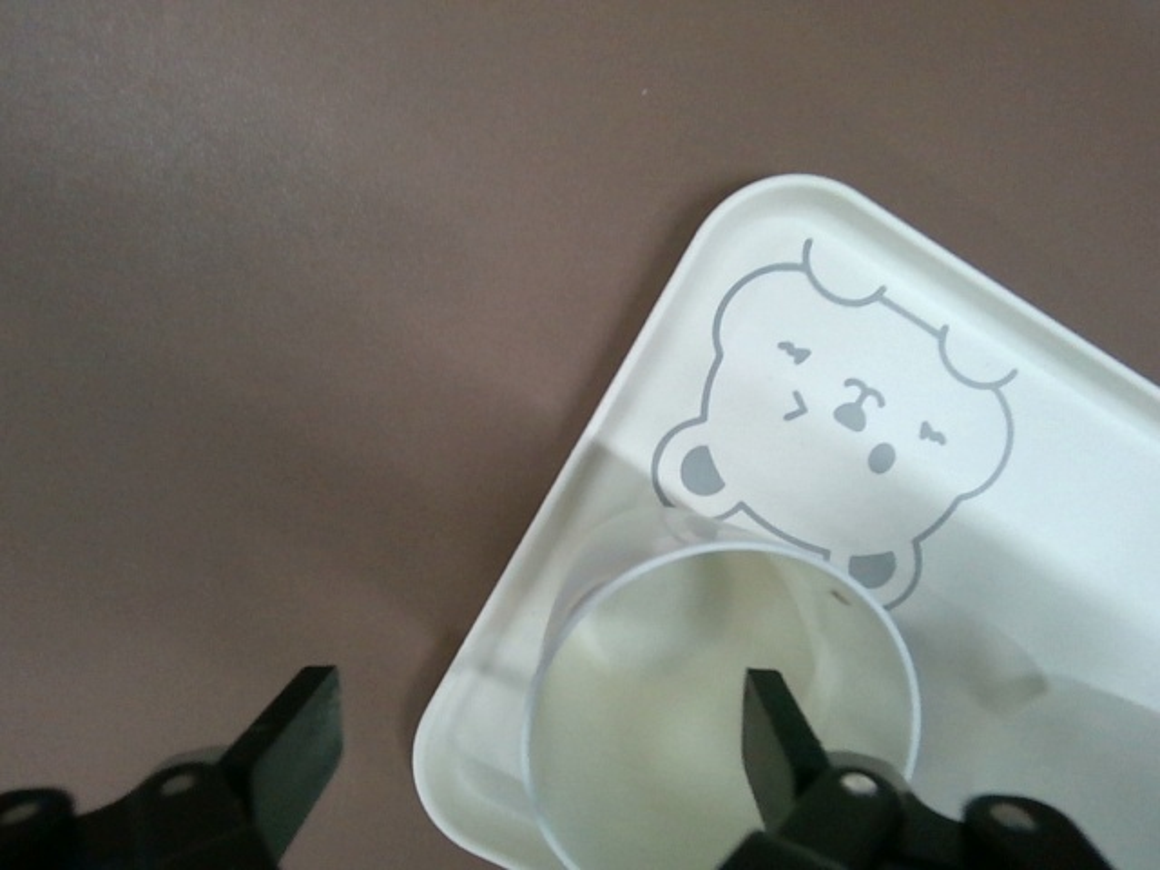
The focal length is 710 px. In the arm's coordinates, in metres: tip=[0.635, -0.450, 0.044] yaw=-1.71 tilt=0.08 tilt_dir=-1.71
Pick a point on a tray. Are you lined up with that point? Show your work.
Tray: at (831, 388)
Spot straight below the gripper: (541, 708)
Offset right in the image ≈ 0.087 m
Offset up in the image ≈ 0.073 m
Image right, in the arm's axes = (cos(yaw), sin(yaw)) = (cos(-1.71), sin(-1.71)) = (-0.139, -0.990)
Image up, in the arm's axes = (-sin(yaw), cos(yaw)) = (0.990, -0.139)
Move = offset right × image right + offset up × image up = 0.087 × (-0.139, -0.990) + 0.073 × (0.990, -0.139) = (0.060, -0.096) m
Target = tip + move = (0.635, -0.450) + (0.060, -0.096) = (0.695, -0.546) m
Distance to move = √(0.060² + (-0.096)²) = 0.113 m
Lined up (within 0.02 m)? 0.113 ≥ 0.02, so no
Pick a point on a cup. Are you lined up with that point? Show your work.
Cup: at (678, 599)
Spot straight below the gripper: (541, 708)
Offset right in the image ≈ 0.042 m
Offset up in the image ≈ 0.011 m
Image right, in the arm's axes = (cos(yaw), sin(yaw)) = (cos(-1.71), sin(-1.71)) = (-0.139, -0.990)
Image up, in the arm's axes = (-sin(yaw), cos(yaw)) = (0.990, -0.139)
Move = offset right × image right + offset up × image up = 0.042 × (-0.139, -0.990) + 0.011 × (0.990, -0.139) = (0.005, -0.043) m
Target = tip + move = (0.635, -0.450) + (0.005, -0.043) = (0.640, -0.493) m
Distance to move = √(0.005² + (-0.043)²) = 0.043 m
Lined up (within 0.02 m)? 0.043 ≥ 0.02, so no
